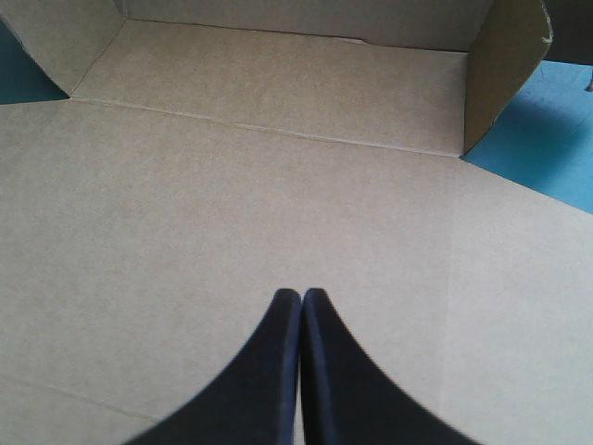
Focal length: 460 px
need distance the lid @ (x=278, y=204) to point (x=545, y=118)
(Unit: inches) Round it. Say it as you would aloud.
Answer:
eight inches
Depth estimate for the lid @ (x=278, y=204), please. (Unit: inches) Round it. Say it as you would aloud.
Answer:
eleven inches
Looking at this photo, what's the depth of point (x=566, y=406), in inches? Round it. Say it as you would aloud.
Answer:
eight inches
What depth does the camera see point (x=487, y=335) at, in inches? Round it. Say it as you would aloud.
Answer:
nine inches
